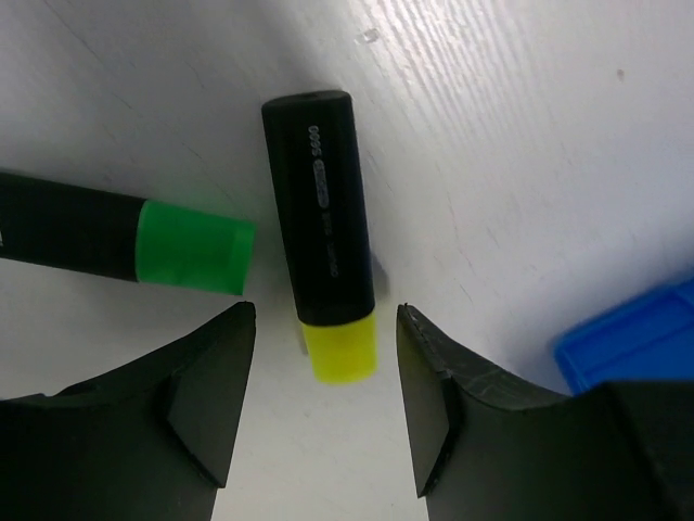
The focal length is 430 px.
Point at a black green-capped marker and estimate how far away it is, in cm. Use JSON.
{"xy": [98, 230], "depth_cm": 11.6}
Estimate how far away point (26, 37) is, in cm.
10.0
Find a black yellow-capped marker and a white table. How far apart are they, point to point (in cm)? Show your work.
Black yellow-capped marker: pixel (325, 250), depth ≈ 12.9 cm
White table: pixel (521, 130), depth ≈ 12.8 cm
Difference across the image ≈ 6.9 cm
Depth difference = 12.9 − 12.8 = 0.1 cm
Total distance = √(difference across the image² + depth difference²) = √(6.9² + 0.1²) = 6.9 cm
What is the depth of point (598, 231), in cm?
15.6
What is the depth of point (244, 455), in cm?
21.5
